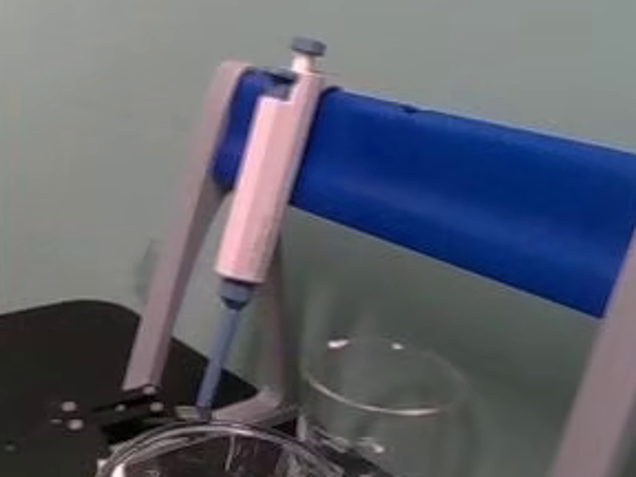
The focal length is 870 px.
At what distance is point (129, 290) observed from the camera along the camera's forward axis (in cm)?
84.3

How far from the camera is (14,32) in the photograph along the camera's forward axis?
0.929 metres

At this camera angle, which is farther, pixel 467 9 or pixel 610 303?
pixel 467 9

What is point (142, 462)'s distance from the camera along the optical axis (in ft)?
0.537

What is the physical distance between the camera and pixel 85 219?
0.885 m

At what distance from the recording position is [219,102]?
0.534m

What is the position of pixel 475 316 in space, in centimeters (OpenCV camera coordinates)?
(9.5, 4.9, 56.3)

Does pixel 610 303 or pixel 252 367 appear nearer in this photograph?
pixel 610 303

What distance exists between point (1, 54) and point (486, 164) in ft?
2.341

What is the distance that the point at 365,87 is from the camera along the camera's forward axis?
59.6 cm

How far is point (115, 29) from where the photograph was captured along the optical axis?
79.3 cm

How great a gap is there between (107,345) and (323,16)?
0.337 m

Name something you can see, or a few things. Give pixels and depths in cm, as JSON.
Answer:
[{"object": "pipette", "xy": [255, 204], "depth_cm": 48.4}]

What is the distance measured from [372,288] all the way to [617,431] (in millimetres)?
267

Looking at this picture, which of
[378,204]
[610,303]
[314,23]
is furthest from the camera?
[314,23]

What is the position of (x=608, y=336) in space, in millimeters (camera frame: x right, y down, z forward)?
(115, 40, 374)

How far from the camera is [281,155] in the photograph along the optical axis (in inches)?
19.01

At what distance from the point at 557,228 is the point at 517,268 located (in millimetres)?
25
